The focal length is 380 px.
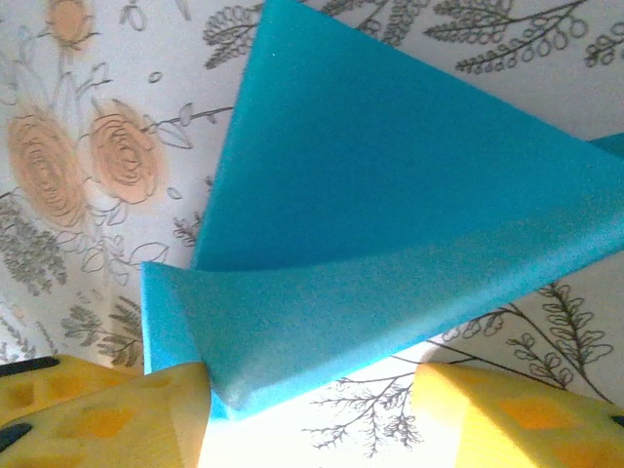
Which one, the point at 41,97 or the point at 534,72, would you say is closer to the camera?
the point at 534,72

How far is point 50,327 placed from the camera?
0.558ft

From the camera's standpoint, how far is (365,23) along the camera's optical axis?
2.70 inches

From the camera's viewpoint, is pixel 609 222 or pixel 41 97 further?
pixel 41 97

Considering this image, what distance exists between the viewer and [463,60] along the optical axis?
64 millimetres

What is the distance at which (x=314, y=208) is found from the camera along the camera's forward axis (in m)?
0.083

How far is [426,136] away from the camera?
0.069 metres

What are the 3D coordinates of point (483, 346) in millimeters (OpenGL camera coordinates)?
(36, -24, -80)

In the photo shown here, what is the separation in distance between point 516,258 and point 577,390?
0.104ft

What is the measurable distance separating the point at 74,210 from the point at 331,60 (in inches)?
4.18

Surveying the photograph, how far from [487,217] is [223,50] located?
65 mm

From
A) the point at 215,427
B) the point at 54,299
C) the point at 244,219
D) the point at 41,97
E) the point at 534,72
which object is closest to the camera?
the point at 534,72

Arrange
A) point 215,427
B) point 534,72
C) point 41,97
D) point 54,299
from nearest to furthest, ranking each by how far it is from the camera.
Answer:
1. point 534,72
2. point 41,97
3. point 215,427
4. point 54,299

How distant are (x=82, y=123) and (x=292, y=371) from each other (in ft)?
0.309

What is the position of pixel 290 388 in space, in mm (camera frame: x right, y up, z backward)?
(-6, -39, -97)

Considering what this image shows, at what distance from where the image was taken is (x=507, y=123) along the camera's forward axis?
63 millimetres

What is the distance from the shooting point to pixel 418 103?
68 mm

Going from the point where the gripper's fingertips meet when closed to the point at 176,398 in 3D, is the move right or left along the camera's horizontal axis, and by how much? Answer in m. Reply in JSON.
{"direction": "left", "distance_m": 0.028}

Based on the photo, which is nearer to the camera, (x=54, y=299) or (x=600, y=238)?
(x=600, y=238)

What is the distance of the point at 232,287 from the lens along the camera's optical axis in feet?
0.326

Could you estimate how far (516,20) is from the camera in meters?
0.059

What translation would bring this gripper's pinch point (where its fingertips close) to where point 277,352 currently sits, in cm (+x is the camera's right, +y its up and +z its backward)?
(-1.0, 0.6, -0.1)

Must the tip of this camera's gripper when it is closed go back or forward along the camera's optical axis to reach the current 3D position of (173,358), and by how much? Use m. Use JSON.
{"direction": "forward", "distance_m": 0.020}

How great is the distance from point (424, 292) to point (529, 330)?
0.072ft

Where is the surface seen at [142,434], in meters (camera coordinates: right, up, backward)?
(-0.028, -0.032, -0.061)

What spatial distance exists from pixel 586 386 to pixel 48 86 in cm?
15.8

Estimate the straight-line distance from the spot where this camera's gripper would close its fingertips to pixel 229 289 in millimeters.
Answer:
32
